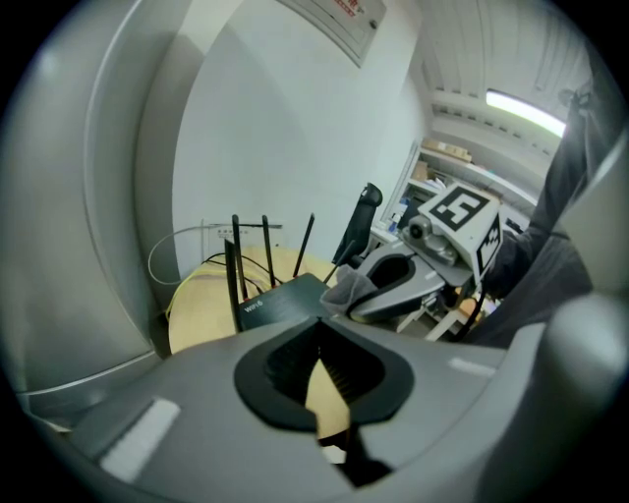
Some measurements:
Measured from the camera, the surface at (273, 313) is 11 inches away.
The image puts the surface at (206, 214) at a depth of 16 inches.
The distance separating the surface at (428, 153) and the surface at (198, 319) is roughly 93 inches.
